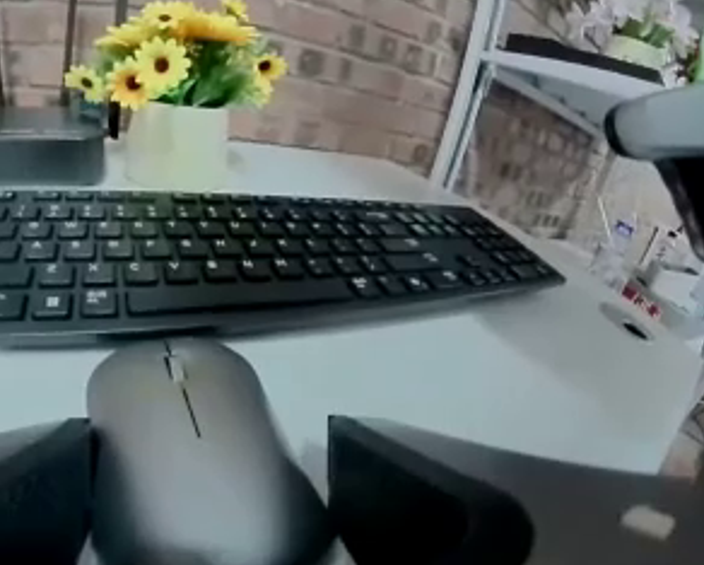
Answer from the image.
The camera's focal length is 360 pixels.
Input: I'd like the distance from the camera to the mouse seen at (191, 459). Use millimeters.
Output: 78 mm
Input: which one closer to camera, the surface at (114, 402) or the surface at (136, 124)?
Output: the surface at (114, 402)
Input: Which object, the surface at (456, 211) or the surface at (116, 59), has more distance to the camera?
Output: the surface at (456, 211)
